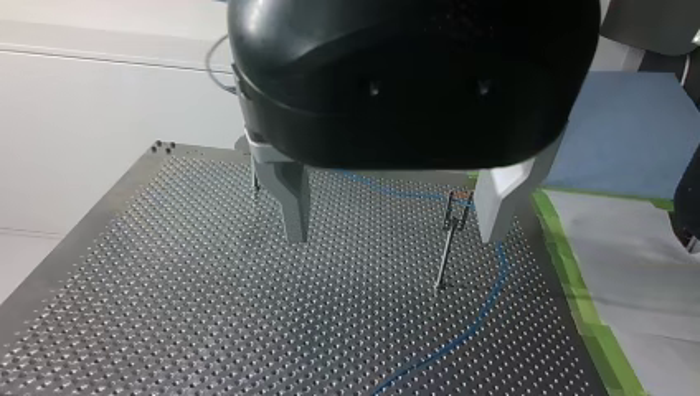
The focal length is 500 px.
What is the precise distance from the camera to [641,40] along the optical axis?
1.438 meters

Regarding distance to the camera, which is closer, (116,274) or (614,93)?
(116,274)

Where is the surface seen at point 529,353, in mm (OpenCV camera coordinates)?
(232, 188, 673)

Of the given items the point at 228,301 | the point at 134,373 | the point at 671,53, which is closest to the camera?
the point at 134,373

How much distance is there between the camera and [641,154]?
1238 mm

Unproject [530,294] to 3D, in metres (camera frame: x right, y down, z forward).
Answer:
(0.272, 0.126, 0.781)

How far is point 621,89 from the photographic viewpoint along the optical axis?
4.598ft

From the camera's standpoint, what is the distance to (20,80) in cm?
153.0

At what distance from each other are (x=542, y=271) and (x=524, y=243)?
80 millimetres

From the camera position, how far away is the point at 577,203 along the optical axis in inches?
41.56

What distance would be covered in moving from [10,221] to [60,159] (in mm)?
386

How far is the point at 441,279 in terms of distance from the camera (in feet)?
2.535

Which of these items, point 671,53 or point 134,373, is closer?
point 134,373

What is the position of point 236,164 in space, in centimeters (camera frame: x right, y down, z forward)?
(-25.1, -10.5, 105.9)

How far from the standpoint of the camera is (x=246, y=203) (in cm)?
92.6

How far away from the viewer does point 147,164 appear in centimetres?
102.2

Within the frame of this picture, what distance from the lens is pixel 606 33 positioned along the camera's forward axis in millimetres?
1533

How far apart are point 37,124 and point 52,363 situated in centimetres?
130.1

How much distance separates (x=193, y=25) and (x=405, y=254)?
1.228m

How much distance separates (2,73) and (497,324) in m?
1.619

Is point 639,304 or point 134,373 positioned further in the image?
point 639,304

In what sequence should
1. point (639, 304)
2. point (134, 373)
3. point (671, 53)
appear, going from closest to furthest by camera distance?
point (134, 373) → point (639, 304) → point (671, 53)

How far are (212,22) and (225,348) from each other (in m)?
1.323
